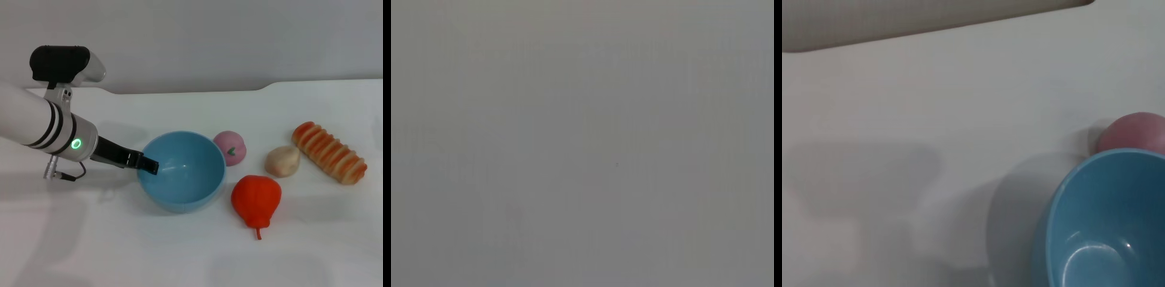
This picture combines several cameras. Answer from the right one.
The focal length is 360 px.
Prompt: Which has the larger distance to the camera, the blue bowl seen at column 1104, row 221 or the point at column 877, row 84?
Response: the point at column 877, row 84

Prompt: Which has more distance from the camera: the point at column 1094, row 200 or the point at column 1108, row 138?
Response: the point at column 1108, row 138

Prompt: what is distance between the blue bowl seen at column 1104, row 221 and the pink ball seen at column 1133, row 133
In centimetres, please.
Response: approximately 7.2 cm

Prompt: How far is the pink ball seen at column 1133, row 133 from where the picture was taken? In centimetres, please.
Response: approximately 27.6 cm

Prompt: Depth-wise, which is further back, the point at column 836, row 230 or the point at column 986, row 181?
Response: the point at column 986, row 181

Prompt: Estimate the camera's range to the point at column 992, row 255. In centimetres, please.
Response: approximately 25.4 cm

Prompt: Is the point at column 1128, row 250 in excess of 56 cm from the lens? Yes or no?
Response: no

